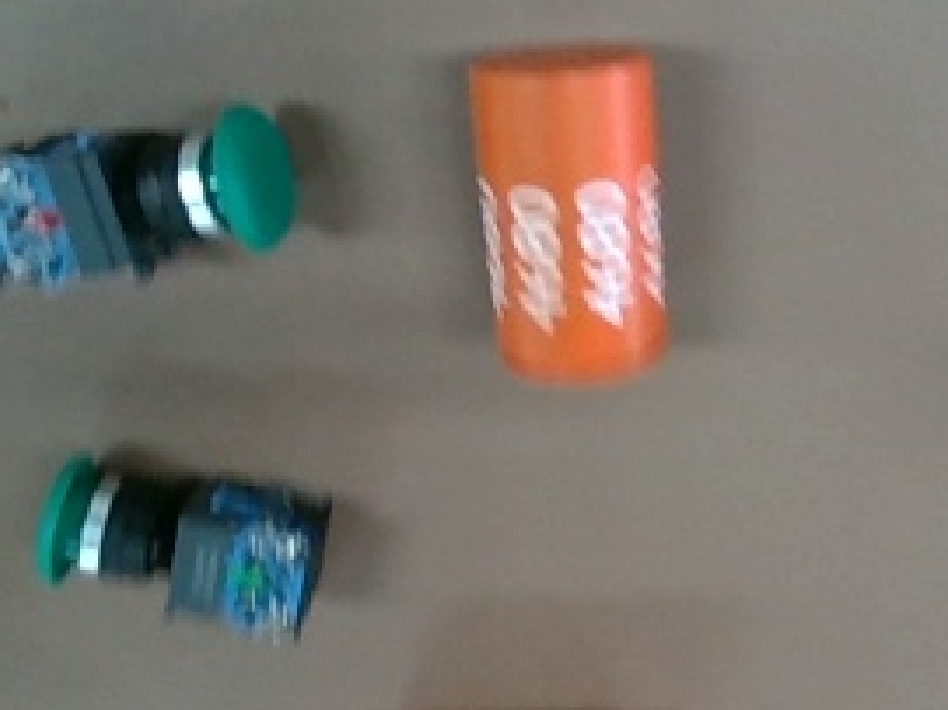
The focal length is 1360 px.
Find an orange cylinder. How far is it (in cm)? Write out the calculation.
Pixel: (561, 113)
Endpoints: (483, 221), (658, 207)
Apparent span = √((658 - 483)² + (221 - 207)²) = 176 px
Physical span ≈ 4.4 cm
Distance = focal length × physical span / apparent span = 1360 × 4.4 / 176 = 34.0 cm
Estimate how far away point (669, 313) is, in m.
0.39
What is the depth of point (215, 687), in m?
0.44
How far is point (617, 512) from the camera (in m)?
0.41
